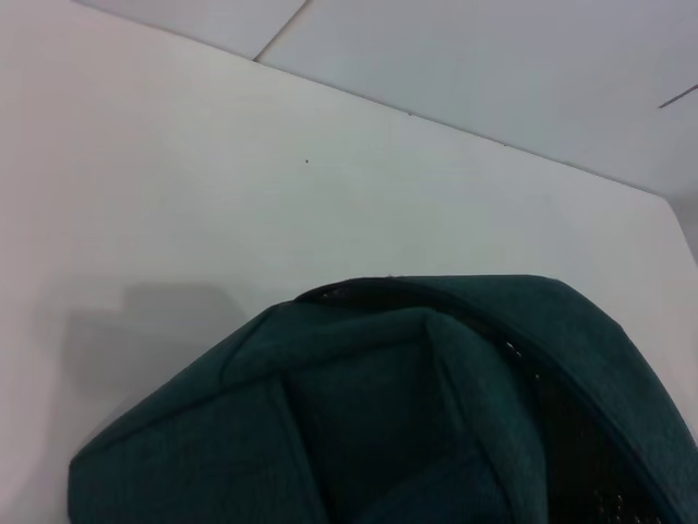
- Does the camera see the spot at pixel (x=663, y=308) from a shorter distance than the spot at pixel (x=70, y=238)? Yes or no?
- No.
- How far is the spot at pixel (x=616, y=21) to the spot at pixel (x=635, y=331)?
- 0.305 m.
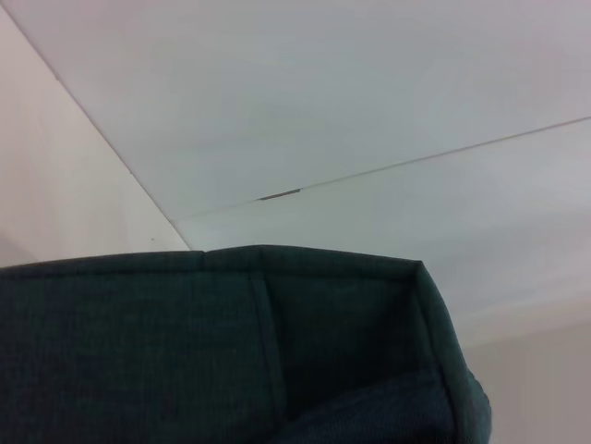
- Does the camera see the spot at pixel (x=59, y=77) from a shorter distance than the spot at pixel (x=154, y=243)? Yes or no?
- Yes.
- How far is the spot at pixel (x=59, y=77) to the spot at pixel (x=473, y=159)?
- 0.407 m.
